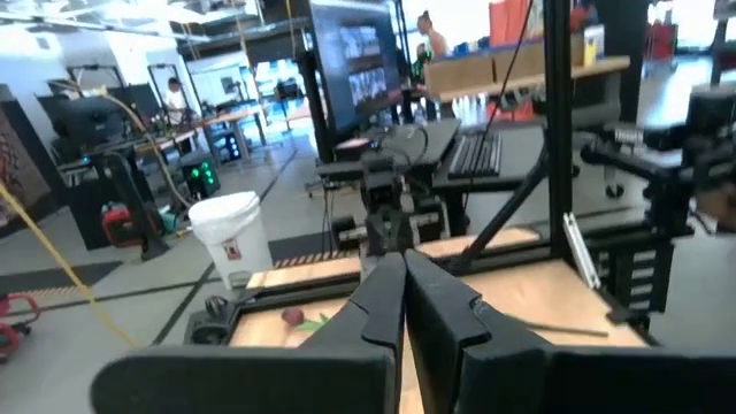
Not the pixel distance, the real one: how far is point [40, 393] from point [234, 50]?
A: 790 centimetres
B: 466 centimetres
C: 1337 centimetres
B
is point [300, 327] closer than 100 centimetres to the camera
A: Yes
B: No
A
depth of point [40, 393]
A: 500 centimetres
B: 313 centimetres
C: 196 centimetres
C
I'm trying to tell which is farther from the camera, point [234, 50] or point [334, 102].
A: point [234, 50]
B: point [334, 102]
A
point [587, 239] or point [115, 86] nearer to camera
A: point [587, 239]
B: point [115, 86]
A
